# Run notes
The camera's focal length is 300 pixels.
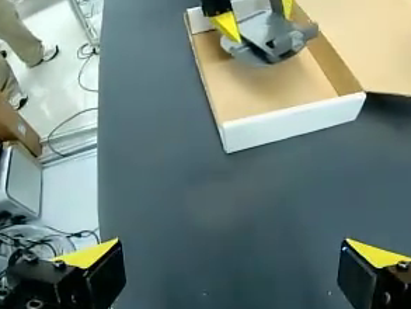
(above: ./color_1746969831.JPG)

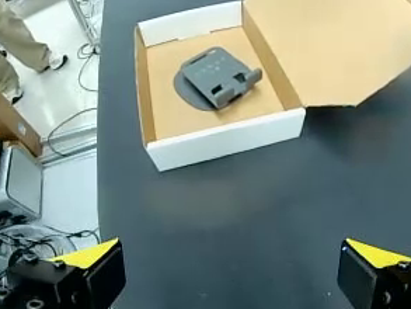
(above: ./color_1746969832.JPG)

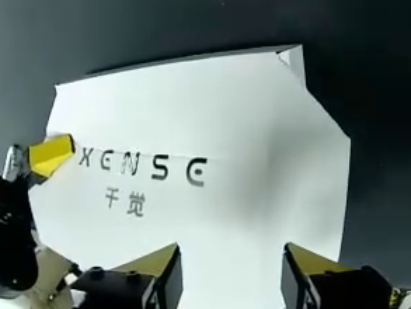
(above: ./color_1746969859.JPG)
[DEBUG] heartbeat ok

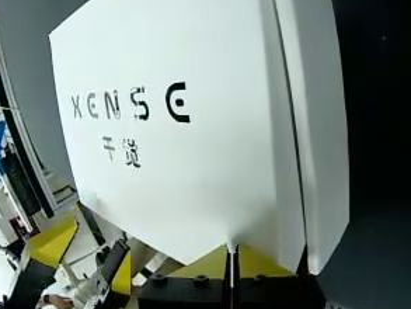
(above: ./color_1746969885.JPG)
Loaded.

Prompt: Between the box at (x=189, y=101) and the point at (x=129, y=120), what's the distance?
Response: approx 1.6 inches

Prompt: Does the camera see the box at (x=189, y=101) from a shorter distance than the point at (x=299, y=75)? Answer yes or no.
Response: no

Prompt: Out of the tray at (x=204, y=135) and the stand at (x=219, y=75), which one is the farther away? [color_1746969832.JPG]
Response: The stand, I'd say.

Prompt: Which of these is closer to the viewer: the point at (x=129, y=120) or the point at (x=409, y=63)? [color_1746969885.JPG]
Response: The point at (x=409, y=63) is closer to the camera.

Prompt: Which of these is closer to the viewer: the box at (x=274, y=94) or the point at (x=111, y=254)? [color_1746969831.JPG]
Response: The point at (x=111, y=254), it seems.

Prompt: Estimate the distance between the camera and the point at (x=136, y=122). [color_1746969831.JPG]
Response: Roughly 12.2 inches.

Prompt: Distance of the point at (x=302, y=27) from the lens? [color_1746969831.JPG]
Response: Roughly 10.5 inches.

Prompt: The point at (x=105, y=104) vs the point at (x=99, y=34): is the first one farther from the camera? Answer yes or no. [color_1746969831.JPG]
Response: no

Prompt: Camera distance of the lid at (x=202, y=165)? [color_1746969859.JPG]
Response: About 5.7 inches from the camera.

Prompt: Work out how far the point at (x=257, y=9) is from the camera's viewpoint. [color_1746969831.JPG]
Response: Depth: 13.8 inches.

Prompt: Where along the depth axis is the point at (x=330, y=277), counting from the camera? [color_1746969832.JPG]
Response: I'd say 8.0 inches.

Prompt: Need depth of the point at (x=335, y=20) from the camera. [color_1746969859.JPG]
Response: The camera is 5.6 inches from the point at (x=335, y=20).

